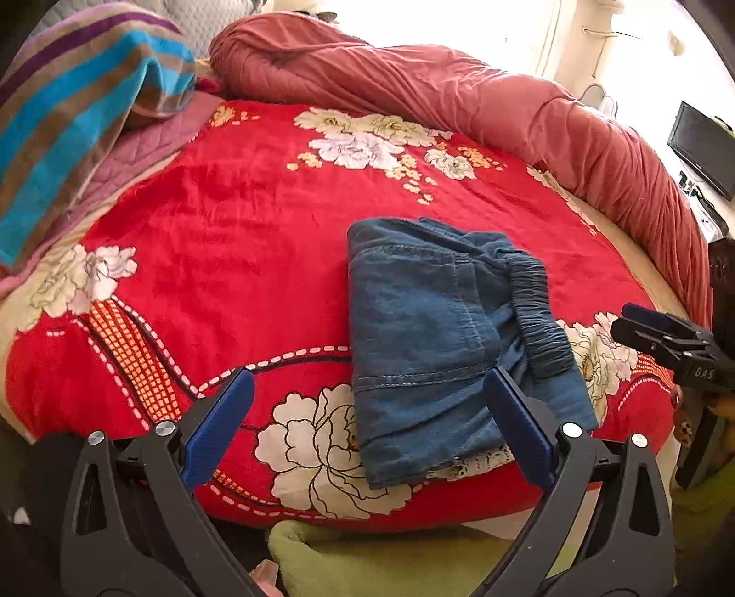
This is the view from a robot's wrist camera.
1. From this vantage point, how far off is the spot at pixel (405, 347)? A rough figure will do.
Looks like 6 inches.
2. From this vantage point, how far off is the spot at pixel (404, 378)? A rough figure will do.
Looks like 6 inches.
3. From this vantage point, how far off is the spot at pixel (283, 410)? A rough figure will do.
Looks like 6 inches.
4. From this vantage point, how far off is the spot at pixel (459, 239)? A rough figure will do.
Looks like 9 inches.
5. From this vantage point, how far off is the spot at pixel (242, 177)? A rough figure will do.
Looks like 12 inches.
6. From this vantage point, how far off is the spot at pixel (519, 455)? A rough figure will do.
Looks like 3 inches.
